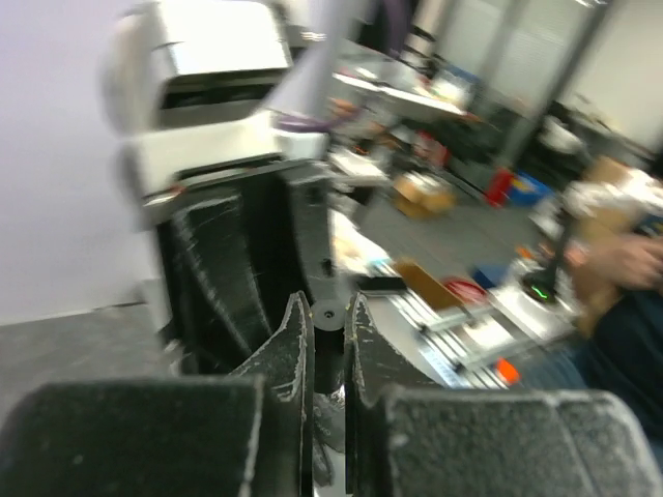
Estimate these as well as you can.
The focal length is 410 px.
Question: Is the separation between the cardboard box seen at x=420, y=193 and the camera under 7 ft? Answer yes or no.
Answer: no

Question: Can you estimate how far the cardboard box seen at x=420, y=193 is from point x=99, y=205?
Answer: about 9.2 ft

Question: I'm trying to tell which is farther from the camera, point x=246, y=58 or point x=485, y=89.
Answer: point x=485, y=89

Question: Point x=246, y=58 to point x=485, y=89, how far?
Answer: about 14.3 ft

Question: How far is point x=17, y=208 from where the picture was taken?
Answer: about 1.9 ft

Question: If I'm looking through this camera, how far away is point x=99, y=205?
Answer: about 2.2 ft

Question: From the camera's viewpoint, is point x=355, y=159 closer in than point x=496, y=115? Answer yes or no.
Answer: yes

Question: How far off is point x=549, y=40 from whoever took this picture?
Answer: about 11.5 ft

